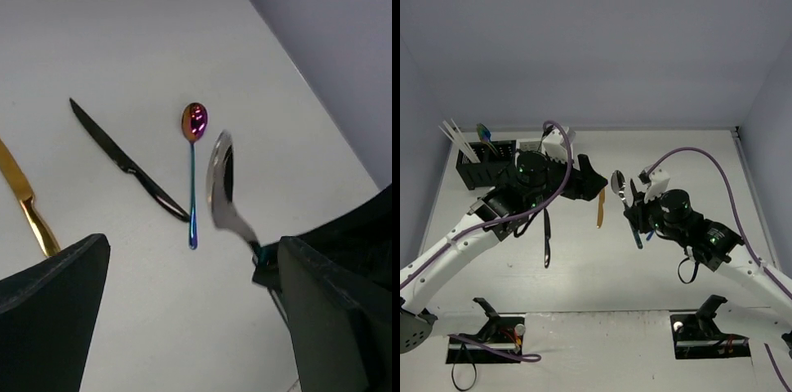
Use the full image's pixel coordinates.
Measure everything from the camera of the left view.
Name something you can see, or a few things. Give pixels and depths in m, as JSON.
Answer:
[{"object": "gold knife", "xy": [18, 187], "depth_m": 0.430}, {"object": "iridescent blue spoon", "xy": [193, 174], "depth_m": 0.533}, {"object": "black knife", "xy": [122, 158], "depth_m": 0.494}]

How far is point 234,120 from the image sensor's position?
1.976 feet

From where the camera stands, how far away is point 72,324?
0.114m

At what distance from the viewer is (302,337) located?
11.1 cm

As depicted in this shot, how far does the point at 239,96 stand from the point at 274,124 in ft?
0.241

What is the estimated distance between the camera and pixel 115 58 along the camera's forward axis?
0.548 meters

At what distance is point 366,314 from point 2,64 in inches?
20.34

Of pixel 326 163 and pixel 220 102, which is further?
pixel 326 163

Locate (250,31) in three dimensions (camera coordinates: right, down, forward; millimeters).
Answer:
(99, -296, 694)

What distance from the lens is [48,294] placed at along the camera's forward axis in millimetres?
97

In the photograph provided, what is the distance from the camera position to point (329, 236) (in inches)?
9.08

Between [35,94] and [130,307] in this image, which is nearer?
[130,307]

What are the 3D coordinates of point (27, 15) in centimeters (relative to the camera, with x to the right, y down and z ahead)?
(-22.1, -23.7, 51.2)

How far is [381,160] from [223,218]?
23.87 inches

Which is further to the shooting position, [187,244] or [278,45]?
[278,45]

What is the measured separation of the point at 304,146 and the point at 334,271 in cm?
57.8

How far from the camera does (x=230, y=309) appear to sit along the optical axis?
48.9 centimetres

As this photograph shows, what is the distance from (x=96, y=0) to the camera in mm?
570
